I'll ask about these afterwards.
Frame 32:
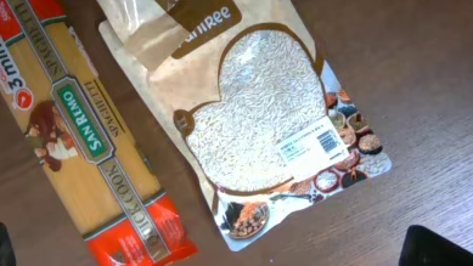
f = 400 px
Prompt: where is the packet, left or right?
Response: left

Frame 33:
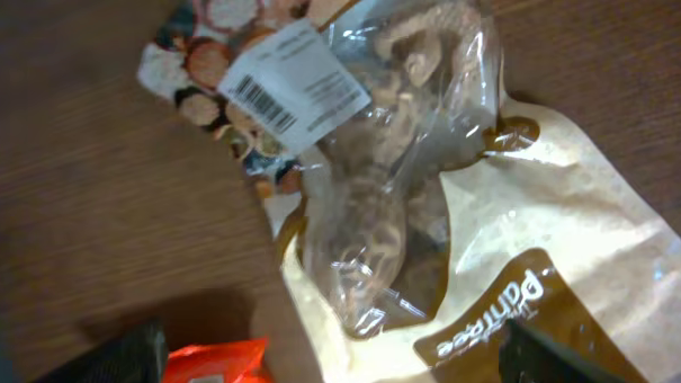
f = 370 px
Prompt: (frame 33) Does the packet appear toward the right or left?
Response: right

